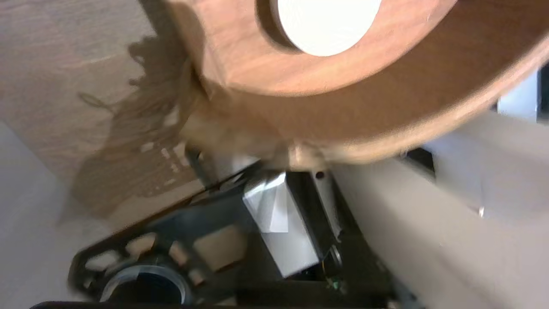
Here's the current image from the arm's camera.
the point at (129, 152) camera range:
87.0 centimetres
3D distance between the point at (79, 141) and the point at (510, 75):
96.9 centimetres
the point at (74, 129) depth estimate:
79.9 centimetres
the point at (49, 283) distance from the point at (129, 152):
39.0 centimetres
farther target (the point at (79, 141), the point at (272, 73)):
The point at (79, 141)
